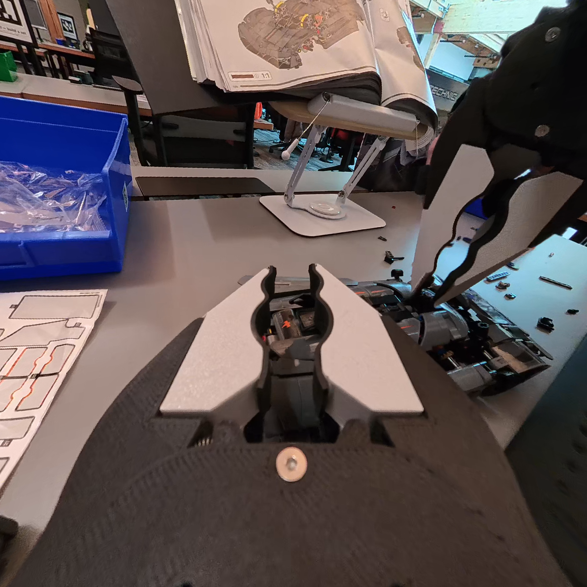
Operator: How far does the white stand @ (x=320, y=216) sit from point (x=544, y=113)?
a: 67 inches b: 40 inches c: 14 inches d: 23 inches
Robot: c
Operator: I need to know: is the white stand @ (x=320, y=216) over 9.7 inches from the camera?
a: Yes b: No
Robot: a
Operator: I wonder if point (x=238, y=211) is further away from the camera than point (x=38, y=342).
a: No b: Yes
Robot: b
Operator: The grey counter @ (x=197, y=241) — depth?
a: 27 inches b: 56 inches c: 13 inches
Robot: c
Operator: distance from camera to point (x=64, y=234)?
a: 4 inches b: 12 inches c: 8 inches d: 5 inches
Robot: c
Operator: Compute the depth of point (x=140, y=207) in camera coordinates.
a: 15 inches b: 33 inches c: 22 inches
Robot: a
Operator: What's the z-distance of point (x=165, y=260) from the camera?
a: 7 inches b: 11 inches
Robot: b
